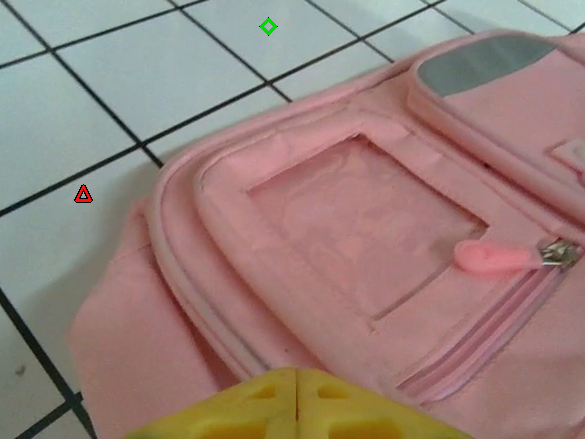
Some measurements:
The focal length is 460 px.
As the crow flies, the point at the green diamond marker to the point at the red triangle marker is 19.7 cm.
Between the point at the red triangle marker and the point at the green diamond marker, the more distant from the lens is the point at the green diamond marker.
